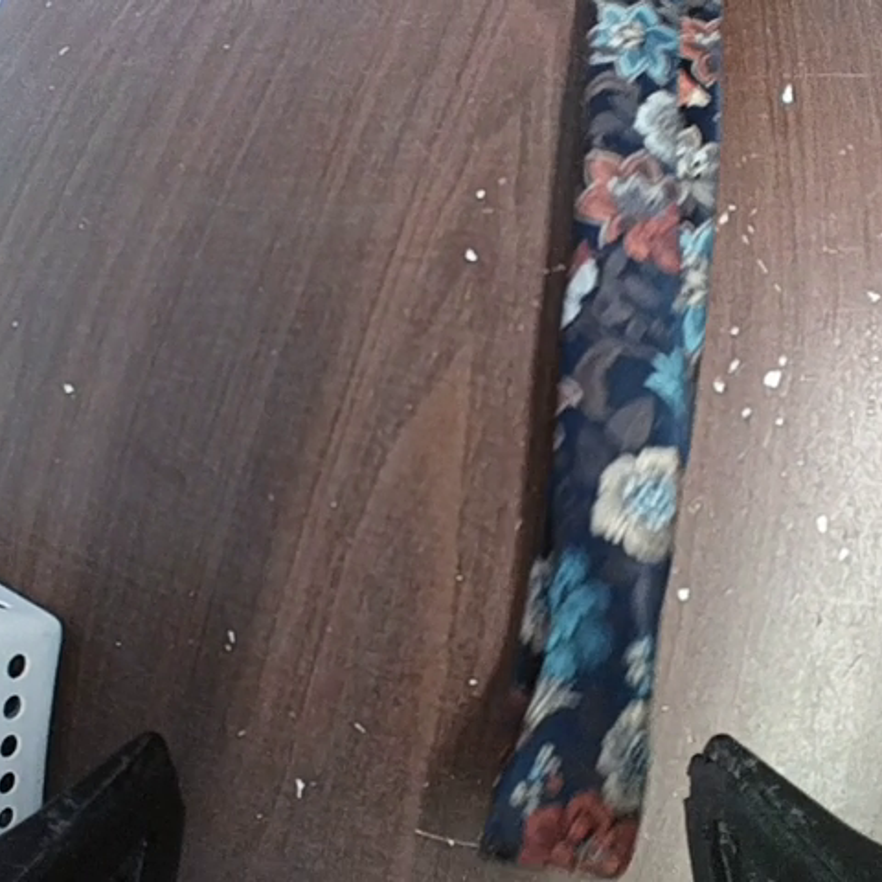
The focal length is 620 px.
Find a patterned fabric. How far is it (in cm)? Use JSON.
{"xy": [568, 794], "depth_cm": 13.0}
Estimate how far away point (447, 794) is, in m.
0.15
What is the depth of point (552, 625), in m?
0.14
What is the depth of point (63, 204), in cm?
22.3
